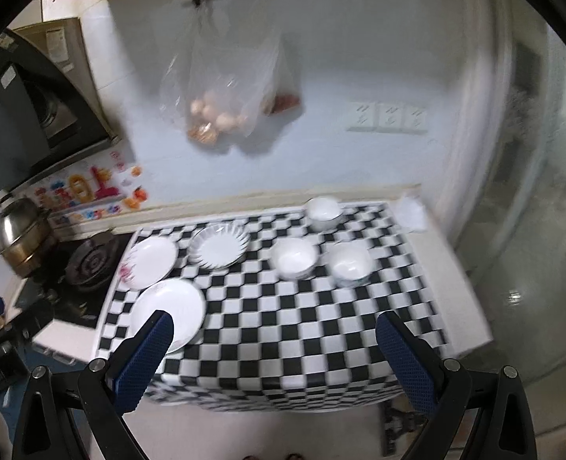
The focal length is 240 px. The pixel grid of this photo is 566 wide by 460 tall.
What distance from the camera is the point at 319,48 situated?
18.86 inches

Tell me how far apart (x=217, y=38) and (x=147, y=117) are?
0.313 meters

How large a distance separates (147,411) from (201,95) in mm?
1504

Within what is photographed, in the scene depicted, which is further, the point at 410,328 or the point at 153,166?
the point at 153,166

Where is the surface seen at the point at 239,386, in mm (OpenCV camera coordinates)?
(-83, 302, 398)

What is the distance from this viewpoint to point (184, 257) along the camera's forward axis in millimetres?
671

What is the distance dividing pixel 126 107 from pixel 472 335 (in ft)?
3.599

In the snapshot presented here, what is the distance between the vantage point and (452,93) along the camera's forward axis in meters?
0.522

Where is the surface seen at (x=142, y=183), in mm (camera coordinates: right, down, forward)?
(-483, -167, 733)

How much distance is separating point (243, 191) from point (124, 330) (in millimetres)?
555

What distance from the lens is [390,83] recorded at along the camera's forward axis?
0.532 meters

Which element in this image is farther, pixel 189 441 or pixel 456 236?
pixel 189 441

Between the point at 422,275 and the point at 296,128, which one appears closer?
the point at 422,275

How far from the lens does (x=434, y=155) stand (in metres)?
0.677

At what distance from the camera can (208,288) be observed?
0.581m

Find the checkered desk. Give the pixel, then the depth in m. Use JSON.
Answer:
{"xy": [276, 330], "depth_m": 0.488}

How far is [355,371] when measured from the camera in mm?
402

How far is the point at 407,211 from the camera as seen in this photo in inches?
27.54
